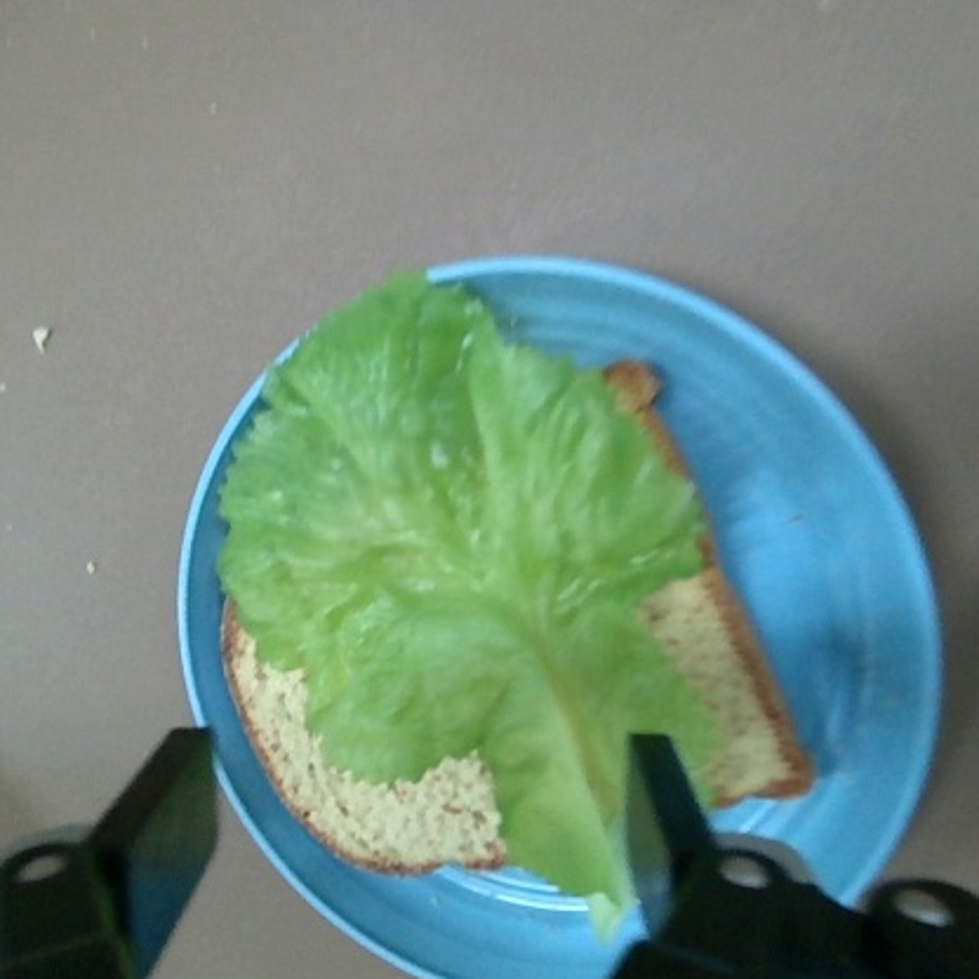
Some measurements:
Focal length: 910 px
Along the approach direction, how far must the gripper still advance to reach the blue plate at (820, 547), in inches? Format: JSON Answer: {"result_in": 2.4}
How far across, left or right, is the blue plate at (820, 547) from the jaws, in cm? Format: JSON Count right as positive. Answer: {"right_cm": 9.2}
